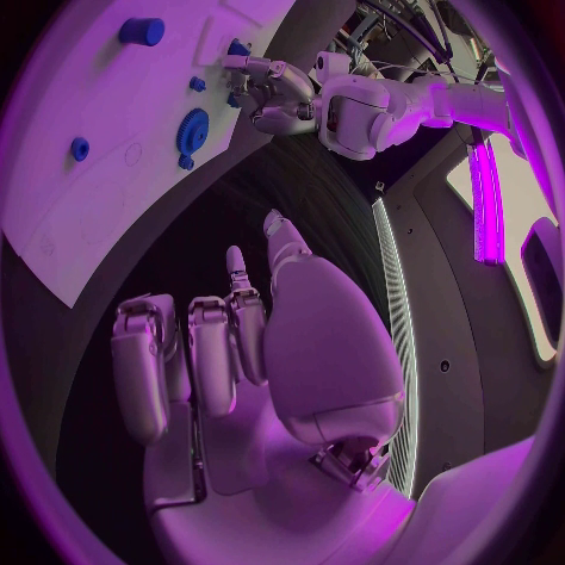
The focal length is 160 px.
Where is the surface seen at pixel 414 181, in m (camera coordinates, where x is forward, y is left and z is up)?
(1.920, -2.163, 1.311)

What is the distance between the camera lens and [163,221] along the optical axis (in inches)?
10.59

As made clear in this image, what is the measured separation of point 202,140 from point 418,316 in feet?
5.93

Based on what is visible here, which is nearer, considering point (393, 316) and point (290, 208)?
point (290, 208)

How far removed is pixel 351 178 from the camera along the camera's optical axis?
254.2 centimetres

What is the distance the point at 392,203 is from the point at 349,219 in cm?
143.5

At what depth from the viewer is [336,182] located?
6.097ft

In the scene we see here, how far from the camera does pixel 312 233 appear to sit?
1045 mm

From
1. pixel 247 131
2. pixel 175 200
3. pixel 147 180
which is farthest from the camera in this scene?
pixel 247 131

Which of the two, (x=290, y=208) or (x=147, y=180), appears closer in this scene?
(x=147, y=180)

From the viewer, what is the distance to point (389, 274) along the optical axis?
1.73 m

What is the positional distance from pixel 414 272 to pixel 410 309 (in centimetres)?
37.6

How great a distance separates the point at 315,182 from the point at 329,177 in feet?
1.77

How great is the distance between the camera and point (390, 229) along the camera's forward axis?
207.2 cm

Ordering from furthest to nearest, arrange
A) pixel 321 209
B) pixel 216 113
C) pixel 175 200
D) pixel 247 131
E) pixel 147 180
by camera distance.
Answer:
pixel 321 209 > pixel 247 131 > pixel 175 200 > pixel 216 113 > pixel 147 180

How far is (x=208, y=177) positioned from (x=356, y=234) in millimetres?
1612

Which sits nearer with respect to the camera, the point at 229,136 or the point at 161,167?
the point at 161,167

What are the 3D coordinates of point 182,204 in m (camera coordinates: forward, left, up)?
(0.310, 0.228, 0.144)

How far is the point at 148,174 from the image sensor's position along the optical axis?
5.92 inches

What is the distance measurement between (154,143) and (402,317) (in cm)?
187.0

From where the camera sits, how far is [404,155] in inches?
79.71

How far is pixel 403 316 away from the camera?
1341 mm

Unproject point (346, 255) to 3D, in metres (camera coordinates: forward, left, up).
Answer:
(1.261, -0.526, 0.176)
